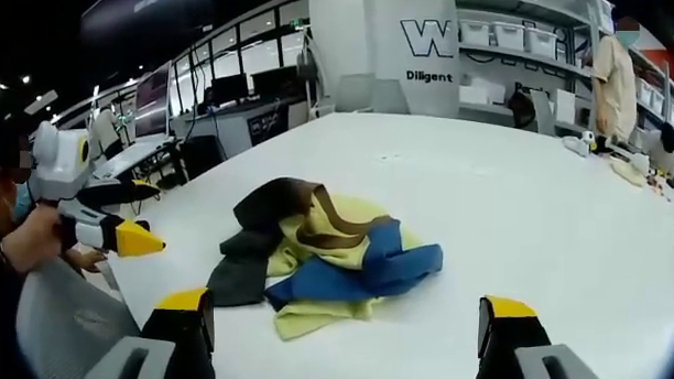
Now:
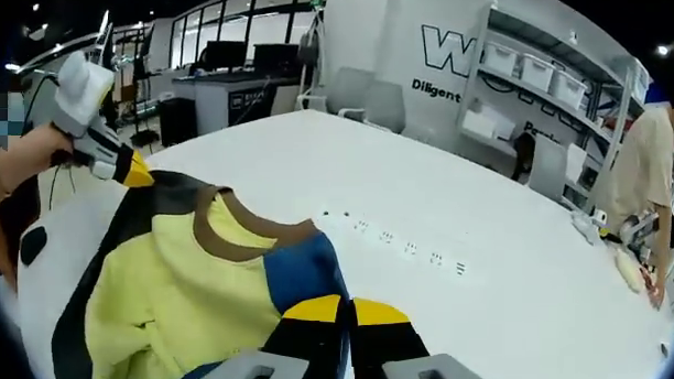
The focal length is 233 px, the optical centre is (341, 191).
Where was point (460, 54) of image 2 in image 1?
[441, 38]
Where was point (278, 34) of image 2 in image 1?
[270, 60]
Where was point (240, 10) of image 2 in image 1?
[226, 46]
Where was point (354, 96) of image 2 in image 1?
[359, 98]
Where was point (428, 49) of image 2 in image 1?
[412, 40]
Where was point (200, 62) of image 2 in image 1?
[208, 101]
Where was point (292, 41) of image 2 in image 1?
[286, 63]
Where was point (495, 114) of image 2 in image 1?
[484, 83]
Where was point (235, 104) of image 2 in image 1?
[254, 129]
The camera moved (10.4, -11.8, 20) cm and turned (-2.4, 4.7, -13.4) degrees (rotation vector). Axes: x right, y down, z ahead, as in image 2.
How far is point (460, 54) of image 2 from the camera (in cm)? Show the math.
Match in image 1: (441, 38)
Lens distortion: too large to triangulate
Depth ≈ 181.3 cm
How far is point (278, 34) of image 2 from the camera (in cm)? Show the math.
Match in image 1: (270, 60)
Lens distortion: too large to triangulate
Depth ≈ 297.1 cm
